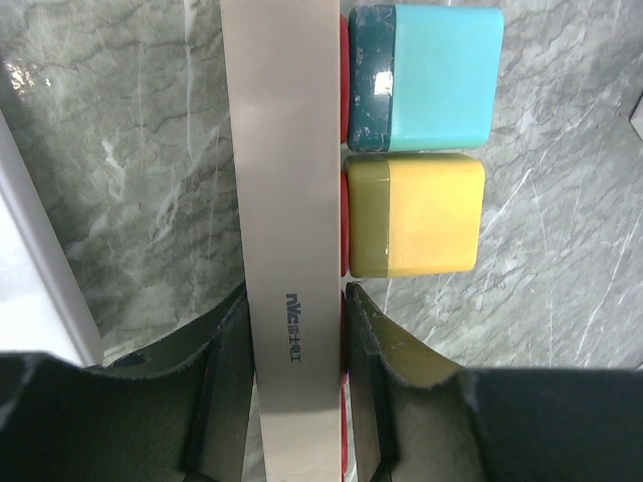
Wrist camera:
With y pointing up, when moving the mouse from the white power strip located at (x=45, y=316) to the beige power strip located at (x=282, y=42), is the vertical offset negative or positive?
positive
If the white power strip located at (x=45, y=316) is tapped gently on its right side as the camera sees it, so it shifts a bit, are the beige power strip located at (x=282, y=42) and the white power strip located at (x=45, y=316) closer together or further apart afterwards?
further apart
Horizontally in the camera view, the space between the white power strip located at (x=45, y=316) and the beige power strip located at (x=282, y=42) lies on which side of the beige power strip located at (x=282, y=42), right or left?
left
